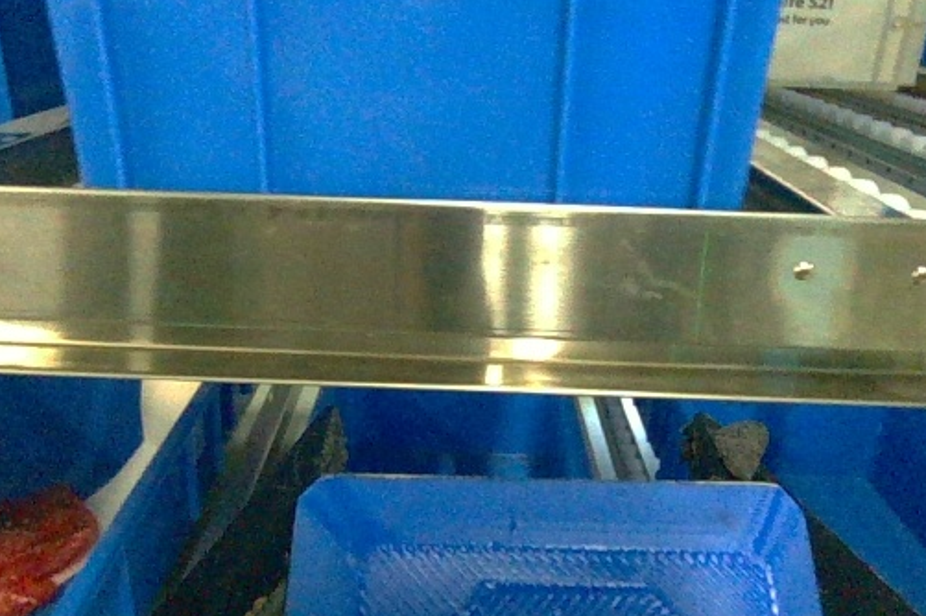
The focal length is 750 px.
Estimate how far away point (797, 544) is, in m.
0.064
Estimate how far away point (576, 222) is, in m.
0.312
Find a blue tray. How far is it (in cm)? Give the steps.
Position in the image: (436, 589)
Edge pixels: (290, 588), (814, 588)
Size in pixels = 814 − 290 = 524 px
Physical size ≈ 4.5 cm
Distance from the camera = focal length × physical size / size in pixels = 750 × 4.5 / 524 = 6.4 cm
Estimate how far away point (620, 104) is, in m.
0.325
